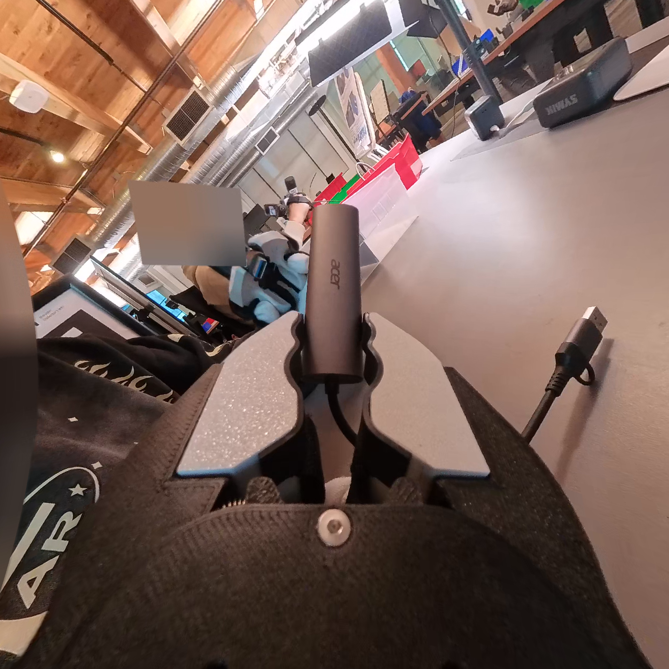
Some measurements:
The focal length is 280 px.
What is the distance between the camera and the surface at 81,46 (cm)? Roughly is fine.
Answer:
approx. 280 cm
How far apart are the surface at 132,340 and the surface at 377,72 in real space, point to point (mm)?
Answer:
approx. 6371 mm
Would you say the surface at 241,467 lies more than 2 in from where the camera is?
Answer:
yes
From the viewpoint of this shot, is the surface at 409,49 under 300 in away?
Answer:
yes
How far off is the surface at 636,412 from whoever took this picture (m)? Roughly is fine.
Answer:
approx. 0.13 m
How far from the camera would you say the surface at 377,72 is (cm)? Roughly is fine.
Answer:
approx. 482 cm
